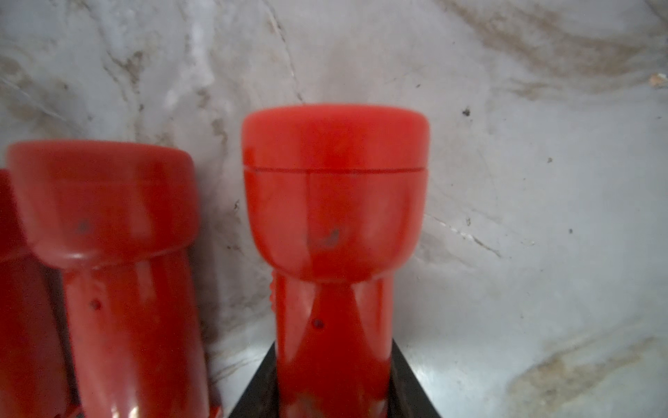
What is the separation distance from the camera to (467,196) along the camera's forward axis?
91mm

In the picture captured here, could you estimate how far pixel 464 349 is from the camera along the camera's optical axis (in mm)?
97

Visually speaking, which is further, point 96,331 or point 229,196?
point 229,196

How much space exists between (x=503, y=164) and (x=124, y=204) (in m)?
0.13

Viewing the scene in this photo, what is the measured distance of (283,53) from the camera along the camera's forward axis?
0.305 ft

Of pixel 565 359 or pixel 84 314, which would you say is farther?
pixel 565 359

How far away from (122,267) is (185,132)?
0.06 metres

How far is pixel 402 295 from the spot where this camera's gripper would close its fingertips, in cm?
3.6

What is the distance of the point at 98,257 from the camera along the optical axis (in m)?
0.07

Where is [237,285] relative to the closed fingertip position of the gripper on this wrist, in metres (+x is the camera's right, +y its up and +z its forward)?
(-0.041, 0.023, 0.008)

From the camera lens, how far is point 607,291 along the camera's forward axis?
0.294 feet

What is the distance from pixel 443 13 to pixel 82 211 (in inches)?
5.14

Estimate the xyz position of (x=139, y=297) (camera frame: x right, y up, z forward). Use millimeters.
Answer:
(-61, -24, 75)

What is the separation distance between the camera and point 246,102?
0.315ft

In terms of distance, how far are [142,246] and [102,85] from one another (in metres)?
0.08

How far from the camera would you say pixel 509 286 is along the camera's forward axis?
93 millimetres

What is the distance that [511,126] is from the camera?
0.09 metres

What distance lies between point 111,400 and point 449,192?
0.440ft

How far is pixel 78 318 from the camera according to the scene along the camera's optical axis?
0.233ft

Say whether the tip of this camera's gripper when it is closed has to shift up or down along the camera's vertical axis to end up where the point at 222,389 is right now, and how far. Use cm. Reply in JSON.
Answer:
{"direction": "down", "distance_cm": 2.5}

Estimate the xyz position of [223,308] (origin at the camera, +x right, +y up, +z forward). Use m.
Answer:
(-0.048, -0.038, 0.105)

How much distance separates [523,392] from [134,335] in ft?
0.48

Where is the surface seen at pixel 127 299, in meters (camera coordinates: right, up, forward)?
(-0.063, -0.024, 0.073)

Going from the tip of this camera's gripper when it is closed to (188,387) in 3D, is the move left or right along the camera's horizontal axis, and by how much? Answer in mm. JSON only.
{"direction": "left", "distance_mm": 53}

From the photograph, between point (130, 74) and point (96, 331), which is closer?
point (96, 331)
